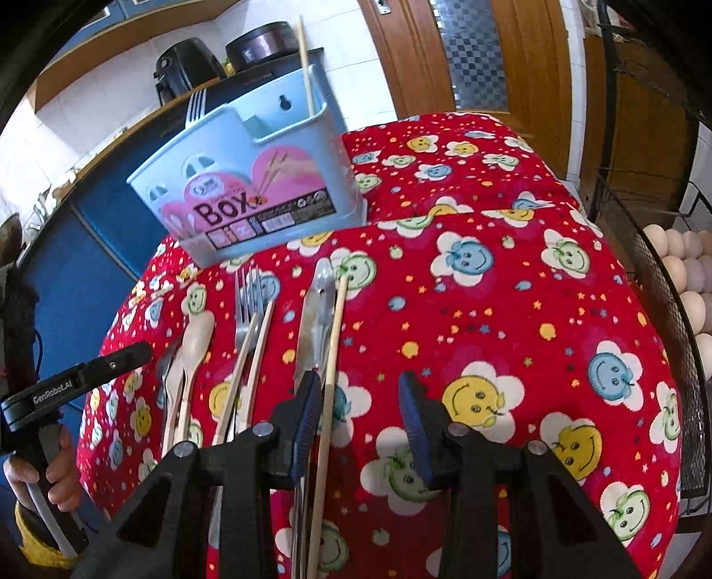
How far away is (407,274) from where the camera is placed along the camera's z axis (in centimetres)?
16.6

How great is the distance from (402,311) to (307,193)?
11.1cm

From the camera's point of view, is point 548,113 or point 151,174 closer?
point 151,174

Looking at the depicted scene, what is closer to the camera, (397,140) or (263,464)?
(263,464)

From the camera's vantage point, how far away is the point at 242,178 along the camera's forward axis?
17.0 centimetres

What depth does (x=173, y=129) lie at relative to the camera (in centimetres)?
49.2

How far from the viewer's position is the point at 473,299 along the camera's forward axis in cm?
14.1

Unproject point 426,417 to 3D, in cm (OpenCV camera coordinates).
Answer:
(2.4, 3.7, 8.6)

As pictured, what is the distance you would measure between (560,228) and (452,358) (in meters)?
0.123

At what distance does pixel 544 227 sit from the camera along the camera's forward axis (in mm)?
147

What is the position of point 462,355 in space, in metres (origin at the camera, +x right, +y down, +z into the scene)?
(0.051, 0.023, 0.125)

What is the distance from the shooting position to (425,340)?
0.139 m

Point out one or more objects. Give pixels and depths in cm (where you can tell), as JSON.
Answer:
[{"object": "light blue utensil box", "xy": [253, 182], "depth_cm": 17.4}, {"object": "single chopstick", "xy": [331, 356], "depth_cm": 14.5}, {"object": "wooden door", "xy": [467, 53]}, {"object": "spoon", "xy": [324, 285], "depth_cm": 18.0}]

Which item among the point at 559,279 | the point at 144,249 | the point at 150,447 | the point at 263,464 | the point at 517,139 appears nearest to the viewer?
the point at 263,464

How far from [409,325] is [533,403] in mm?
77

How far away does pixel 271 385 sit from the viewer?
154 millimetres

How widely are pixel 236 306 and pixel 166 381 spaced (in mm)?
89

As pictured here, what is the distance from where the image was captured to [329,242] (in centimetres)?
19.4
